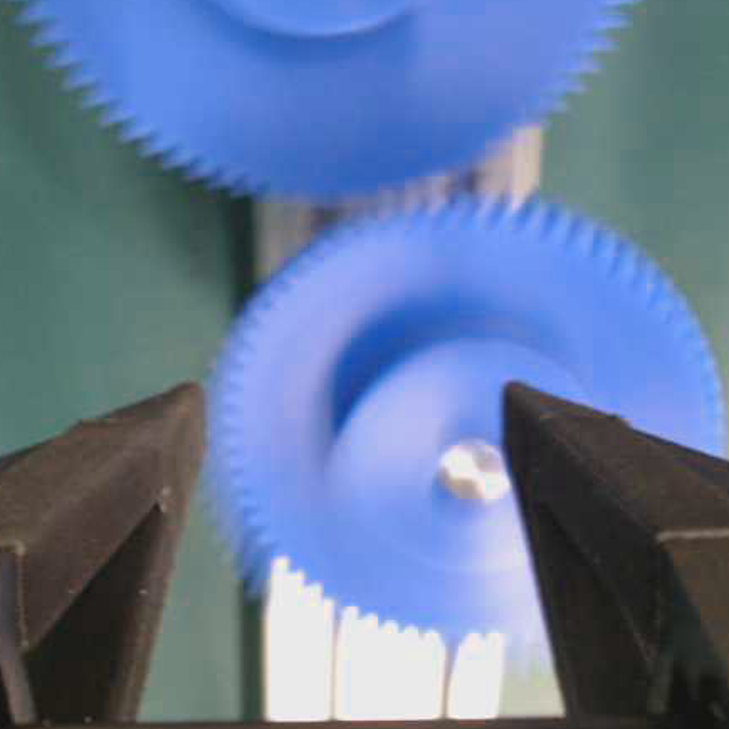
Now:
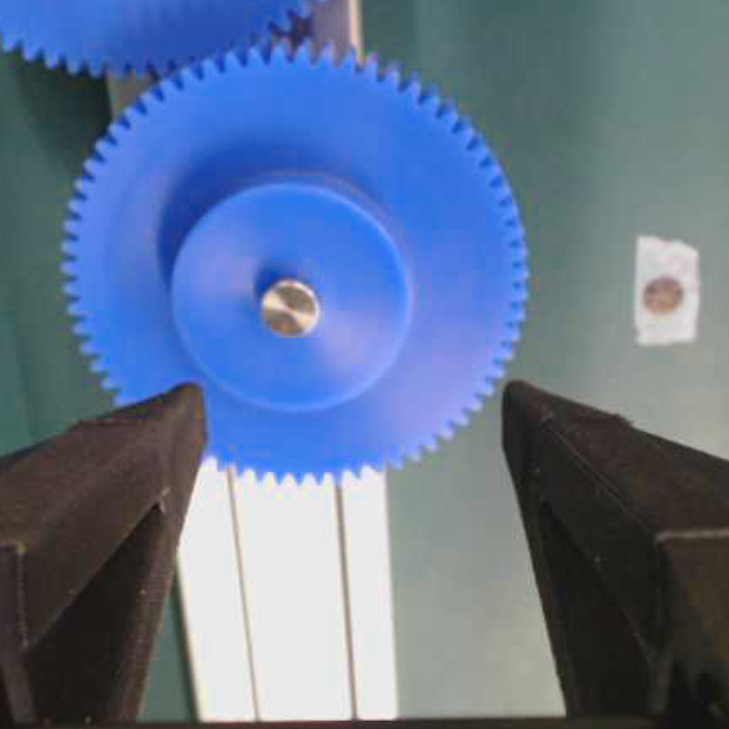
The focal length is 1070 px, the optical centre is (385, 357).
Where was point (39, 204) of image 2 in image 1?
[154, 313]
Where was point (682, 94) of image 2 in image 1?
out of view
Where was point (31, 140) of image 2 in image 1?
[154, 246]
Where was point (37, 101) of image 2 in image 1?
[167, 206]
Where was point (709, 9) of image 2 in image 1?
out of view
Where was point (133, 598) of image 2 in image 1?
on the gripper
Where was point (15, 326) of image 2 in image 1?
hidden
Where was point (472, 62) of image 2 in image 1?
[631, 203]
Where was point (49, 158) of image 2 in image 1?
[171, 266]
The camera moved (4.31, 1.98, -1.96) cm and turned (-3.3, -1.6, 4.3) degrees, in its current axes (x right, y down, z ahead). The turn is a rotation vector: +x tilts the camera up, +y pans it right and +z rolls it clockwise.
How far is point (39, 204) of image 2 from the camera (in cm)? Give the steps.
In image 1: (154, 313)
Lens distortion: small
Corrected for the turn = (154, 313) rotated by (3.3, 1.6, -4.3) degrees = (179, 268)
Shift in x = 179 − 39 = 140 px
Pixels from centre = 179 − 385 = -206 px
Depth = (focal length × move right − pixels from centre × move ahead) ÷ shift = (1070 × 4.31 − (-206) × (-1.96)) ÷ 140 = (4611.7 − 403.76) ÷ 140 = 4207.94 ÷ 140 = 30.1 cm
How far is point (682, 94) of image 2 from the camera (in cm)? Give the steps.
In image 1: out of view, so can't triangulate
Depth by eye ≈ 29.0 cm
